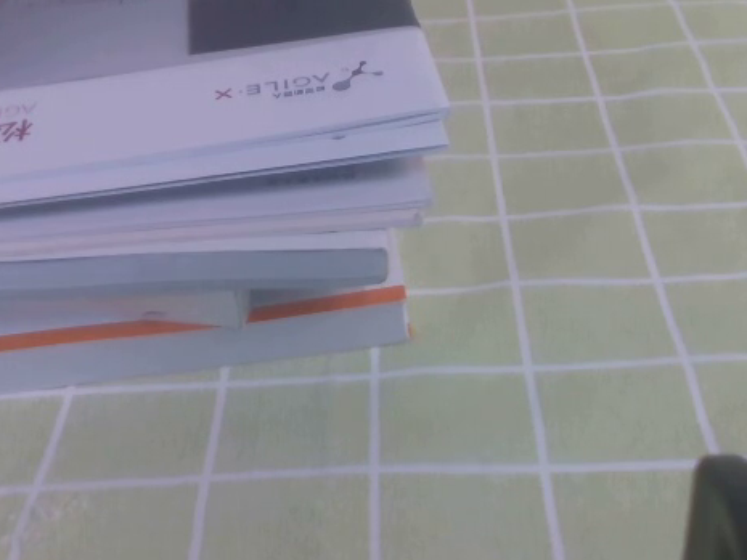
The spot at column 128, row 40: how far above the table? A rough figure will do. approx. 6cm
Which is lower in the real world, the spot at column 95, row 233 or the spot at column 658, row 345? the spot at column 658, row 345
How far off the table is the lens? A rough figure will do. approx. 21cm
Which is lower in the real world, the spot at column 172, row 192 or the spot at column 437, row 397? the spot at column 437, row 397
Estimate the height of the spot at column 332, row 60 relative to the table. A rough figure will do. approx. 7cm
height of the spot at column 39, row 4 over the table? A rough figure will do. approx. 6cm
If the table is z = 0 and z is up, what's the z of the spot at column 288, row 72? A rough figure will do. approx. 6cm
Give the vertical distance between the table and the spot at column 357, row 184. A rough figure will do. approx. 5cm
